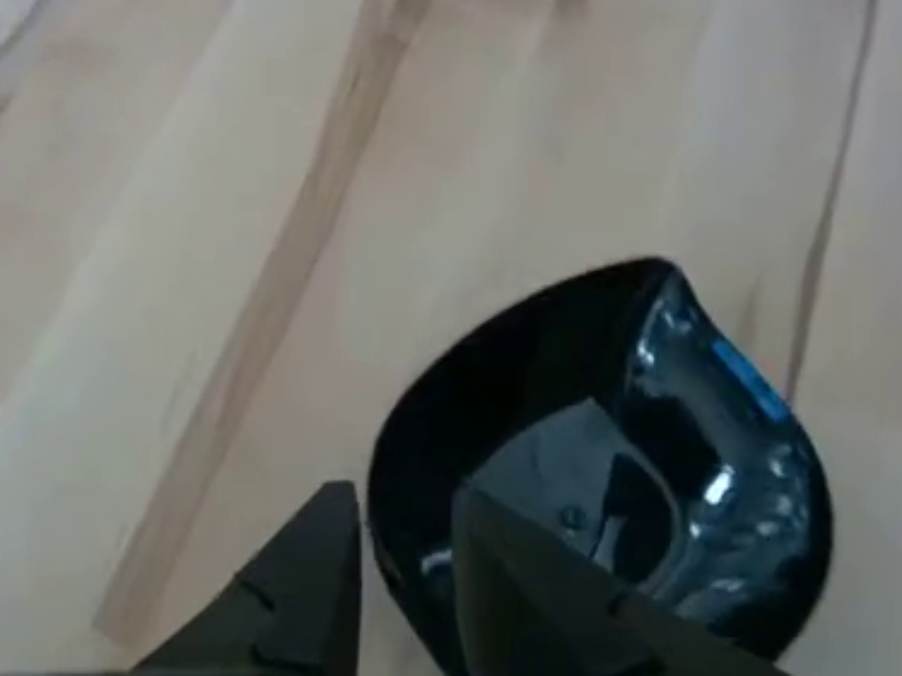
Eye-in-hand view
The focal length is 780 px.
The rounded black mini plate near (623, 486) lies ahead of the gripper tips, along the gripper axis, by 39 millimeters.
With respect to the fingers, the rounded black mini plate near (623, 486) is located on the right.
